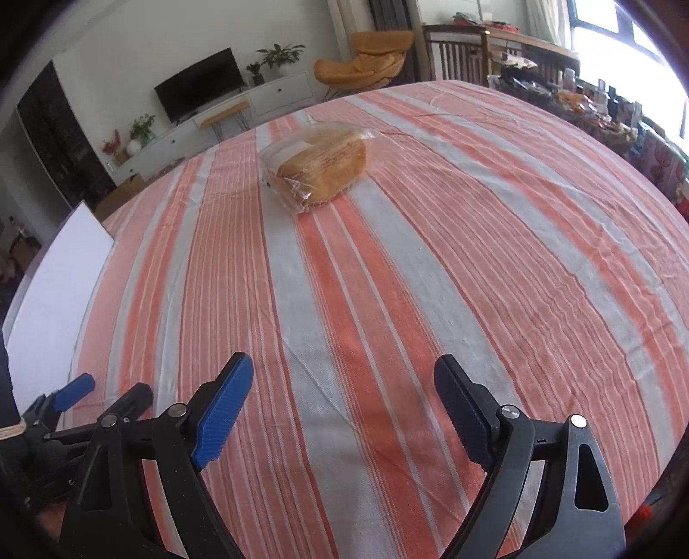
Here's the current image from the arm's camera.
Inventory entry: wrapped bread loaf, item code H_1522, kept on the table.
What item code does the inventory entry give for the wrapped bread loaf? The item code is H_1522.
Between the point at (x=194, y=99) and the point at (x=437, y=180), what's closest to the camera? Reply in plain English. From the camera's viewpoint, the closer of the point at (x=194, y=99) and the point at (x=437, y=180) is the point at (x=437, y=180).
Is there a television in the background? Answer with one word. Yes
Camera distance of the bread bag at (x=321, y=166)? Reply in plain English. Looking through the camera, the bread bag at (x=321, y=166) is about 0.194 m away.
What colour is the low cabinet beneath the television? The cabinet is white.
Give me the range from the camera to the point at (x=457, y=422). Reply in plain English. The z-distance from the camera to the point at (x=457, y=422) is 0.084 m.
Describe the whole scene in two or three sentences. A table covered with a striped cloth fills most of the view, with a loaf of bread in a clear wrapper lying on it. Black gripper jaws reach in from the bottom. Behind the table are a television, a low white cabinet, potted plants, a tan chair and a cluttered area by a window.
Q: distance between the bread bag at (x=321, y=166) and the point at (x=238, y=255)? Reply in plain English. The real-world distance between the bread bag at (x=321, y=166) and the point at (x=238, y=255) is approximately 0.100 m.
